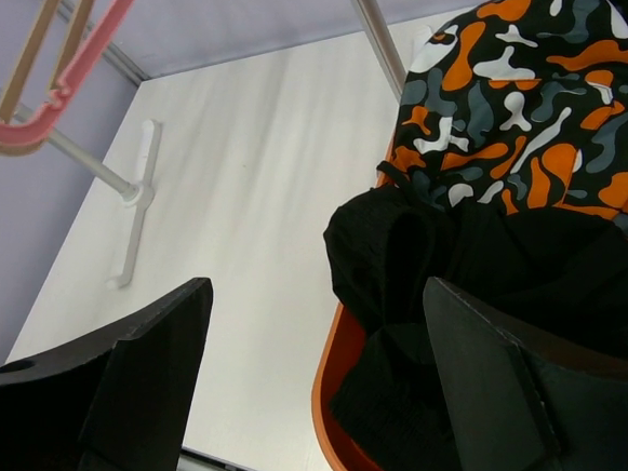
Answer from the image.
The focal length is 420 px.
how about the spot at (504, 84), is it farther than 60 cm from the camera nope
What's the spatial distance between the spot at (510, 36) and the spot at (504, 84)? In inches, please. 1.4
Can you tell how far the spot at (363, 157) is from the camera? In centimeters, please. 61.5
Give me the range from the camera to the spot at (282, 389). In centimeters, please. 51.3
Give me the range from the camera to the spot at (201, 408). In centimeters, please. 55.0
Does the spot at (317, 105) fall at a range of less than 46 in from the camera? yep
